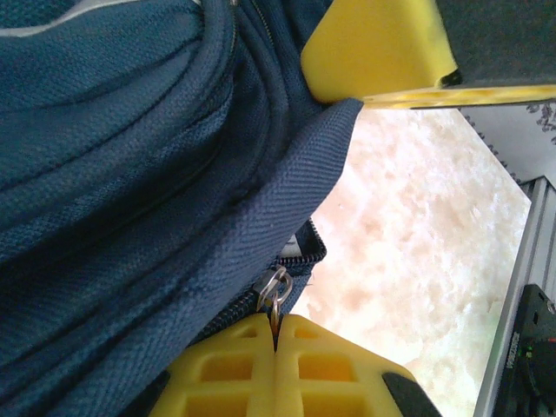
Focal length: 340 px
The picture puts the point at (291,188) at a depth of 7.2cm.
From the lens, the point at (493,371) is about 32.2cm away.
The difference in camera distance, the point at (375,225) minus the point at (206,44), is 22.6cm.
